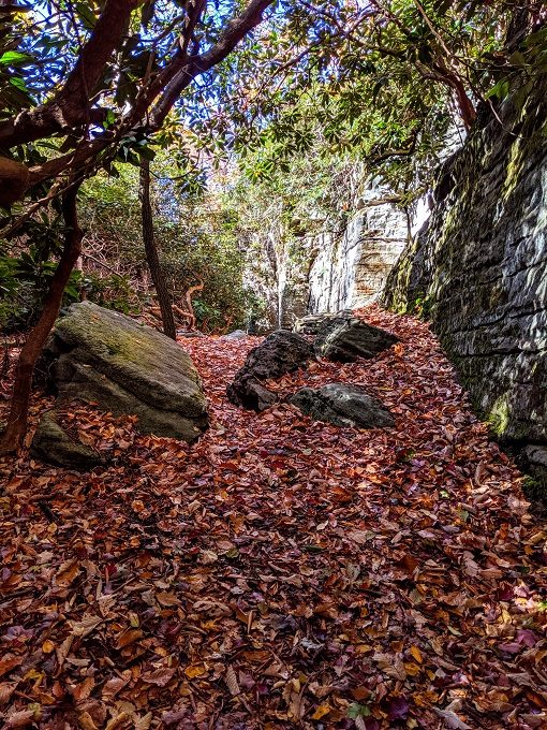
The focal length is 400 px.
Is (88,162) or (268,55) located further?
(268,55)

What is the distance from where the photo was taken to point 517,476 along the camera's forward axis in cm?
359

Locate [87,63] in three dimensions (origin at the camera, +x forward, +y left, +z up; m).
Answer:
(1.74, 0.82, 1.32)

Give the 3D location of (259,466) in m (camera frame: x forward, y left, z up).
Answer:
(4.28, 0.16, -1.09)

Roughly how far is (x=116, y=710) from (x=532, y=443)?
11.8 ft

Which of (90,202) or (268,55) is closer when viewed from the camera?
(268,55)

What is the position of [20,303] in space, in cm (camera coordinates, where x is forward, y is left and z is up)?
(604, 384, 94)

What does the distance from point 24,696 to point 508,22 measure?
945cm

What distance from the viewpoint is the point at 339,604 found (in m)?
2.72

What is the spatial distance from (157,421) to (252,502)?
1.49 m

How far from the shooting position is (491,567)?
2939mm

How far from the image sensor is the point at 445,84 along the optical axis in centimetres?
691

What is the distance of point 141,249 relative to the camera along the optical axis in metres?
11.6

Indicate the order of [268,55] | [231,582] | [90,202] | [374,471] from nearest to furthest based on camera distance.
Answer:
[231,582], [374,471], [268,55], [90,202]

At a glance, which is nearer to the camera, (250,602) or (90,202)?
(250,602)

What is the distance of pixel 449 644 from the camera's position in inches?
96.8

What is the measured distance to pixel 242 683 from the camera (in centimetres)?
221

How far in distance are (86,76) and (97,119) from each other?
1.36 ft

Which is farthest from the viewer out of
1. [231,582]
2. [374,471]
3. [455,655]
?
[374,471]

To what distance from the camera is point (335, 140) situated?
7.39 m

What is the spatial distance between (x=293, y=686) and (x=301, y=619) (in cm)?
42

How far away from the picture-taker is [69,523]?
3.12 meters

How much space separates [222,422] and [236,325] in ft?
34.8
